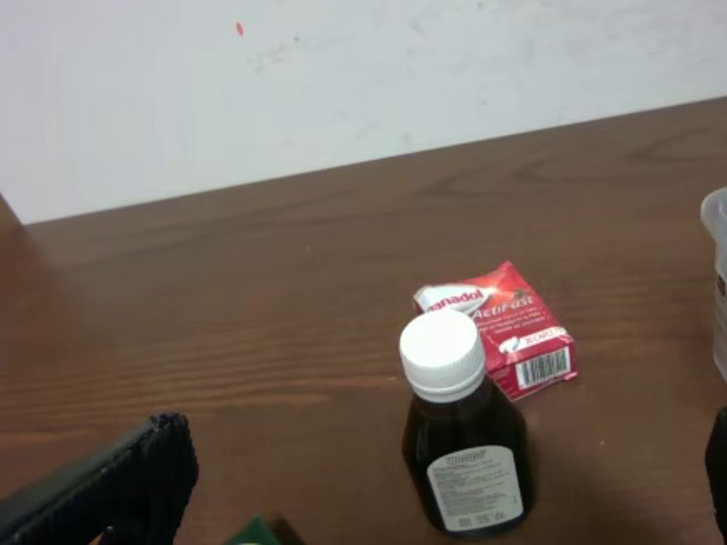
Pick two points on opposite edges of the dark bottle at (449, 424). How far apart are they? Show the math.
True size ~ 4.7 cm
Edges: (406, 430), (520, 416)
Size in pixels = sqrt((520 - 406)**2 + (430 - 416)**2) = 115 px
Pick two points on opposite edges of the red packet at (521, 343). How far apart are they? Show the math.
True size ~ 8.3 cm
Edges: (460, 282), (558, 380)
Size in pixels = sqrt((558 - 460)**2 + (380 - 282)**2) = 139 px
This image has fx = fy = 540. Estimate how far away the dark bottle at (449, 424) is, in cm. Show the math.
Distance = focal length * true size / size in pixels = 540 * 4.7 / 115 = 22.1 cm
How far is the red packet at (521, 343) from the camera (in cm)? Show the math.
Distance = focal length * true size / size in pixels = 540 * 8.3 / 139 = 32.2 cm
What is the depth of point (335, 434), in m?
0.309
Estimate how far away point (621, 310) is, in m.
0.347
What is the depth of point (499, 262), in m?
0.415
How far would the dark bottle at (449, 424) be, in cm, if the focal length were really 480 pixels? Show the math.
Distance = focal length * true size / size in pixels = 480 * 4.7 / 115 = 19.6 cm
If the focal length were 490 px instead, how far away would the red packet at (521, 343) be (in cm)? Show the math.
Distance = focal length * true size / size in pixels = 490 * 8.3 / 139 = 29.3 cm
